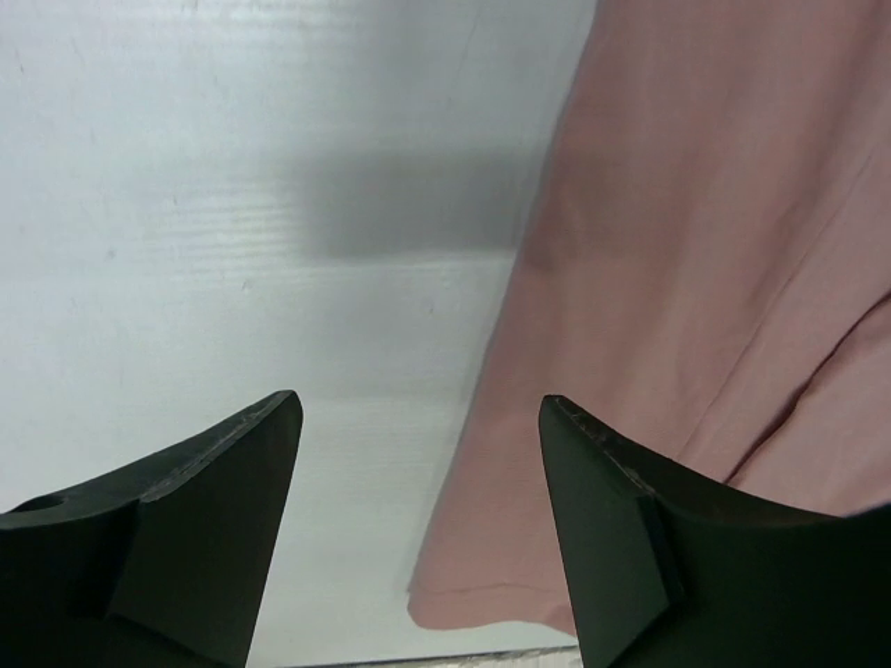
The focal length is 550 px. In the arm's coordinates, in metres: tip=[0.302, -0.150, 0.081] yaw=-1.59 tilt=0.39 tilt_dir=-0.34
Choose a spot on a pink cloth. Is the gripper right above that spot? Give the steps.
Pink cloth: at (700, 284)
Going straight down, the gripper lands at: (405, 306)
Error right in the picture ≈ 0.111 m
Error up in the picture ≈ 0.007 m
Picture right, in the arm's axes = (cos(yaw), sin(yaw)) = (cos(-1.59), sin(-1.59)) = (-0.019, -1.000)
Picture up, in the arm's axes = (-sin(yaw), cos(yaw)) = (1.000, -0.019)
Move = error right * picture right + error up * picture up = 0.111 * (-0.019, -1.000) + 0.007 * (1.000, -0.019) = (0.005, -0.111) m
New position = tip + move = (0.302, -0.150) + (0.005, -0.111) = (0.307, -0.261) m
Length of the move = sqrt(0.005^2 + (-0.111)^2) = 0.111 m
Lined up (within 0.02 m)? 0.111 >= 0.02, so no
